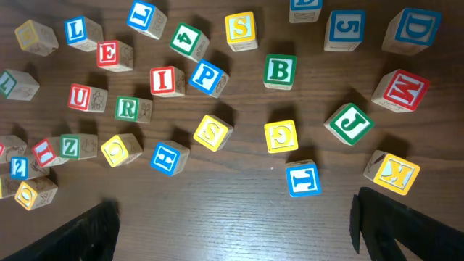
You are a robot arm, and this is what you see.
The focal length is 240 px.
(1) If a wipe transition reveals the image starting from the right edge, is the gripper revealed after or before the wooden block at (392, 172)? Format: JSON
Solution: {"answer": "after"}
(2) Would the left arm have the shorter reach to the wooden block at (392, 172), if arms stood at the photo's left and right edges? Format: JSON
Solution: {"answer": "no"}
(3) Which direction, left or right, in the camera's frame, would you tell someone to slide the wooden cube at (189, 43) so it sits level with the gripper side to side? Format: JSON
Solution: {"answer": "right"}
